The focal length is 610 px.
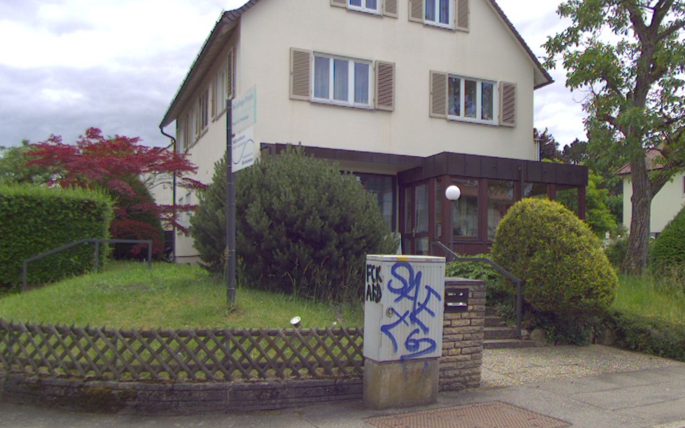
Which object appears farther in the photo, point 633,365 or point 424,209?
point 424,209

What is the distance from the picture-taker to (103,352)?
240 inches

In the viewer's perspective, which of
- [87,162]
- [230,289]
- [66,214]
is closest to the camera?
[230,289]

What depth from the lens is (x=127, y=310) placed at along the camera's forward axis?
7.08 metres

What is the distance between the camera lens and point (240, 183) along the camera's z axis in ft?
29.4

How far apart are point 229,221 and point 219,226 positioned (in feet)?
3.06

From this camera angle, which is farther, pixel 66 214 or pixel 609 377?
pixel 66 214

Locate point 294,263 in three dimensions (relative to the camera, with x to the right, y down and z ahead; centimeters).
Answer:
(-67, 67, 848)

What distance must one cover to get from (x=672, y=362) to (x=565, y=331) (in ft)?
6.55

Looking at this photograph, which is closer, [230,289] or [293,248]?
[230,289]

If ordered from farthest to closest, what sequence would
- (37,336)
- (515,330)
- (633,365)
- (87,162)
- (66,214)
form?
(87,162) → (66,214) → (515,330) → (633,365) → (37,336)

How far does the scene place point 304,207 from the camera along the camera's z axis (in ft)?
27.6

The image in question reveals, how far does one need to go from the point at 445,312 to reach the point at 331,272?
8.25ft

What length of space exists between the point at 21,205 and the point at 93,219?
4.74ft

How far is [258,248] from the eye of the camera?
8.70 meters

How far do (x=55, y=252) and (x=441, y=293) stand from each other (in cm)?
1028

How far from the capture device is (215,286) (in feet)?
26.0

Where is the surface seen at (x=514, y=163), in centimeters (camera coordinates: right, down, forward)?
(482, -136, 1717)

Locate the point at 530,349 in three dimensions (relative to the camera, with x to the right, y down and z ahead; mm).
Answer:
(2707, 1887, 8634)

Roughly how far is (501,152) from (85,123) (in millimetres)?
11423

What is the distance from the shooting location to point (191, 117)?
73.9ft

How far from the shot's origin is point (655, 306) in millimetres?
9732

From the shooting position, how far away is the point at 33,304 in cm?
756
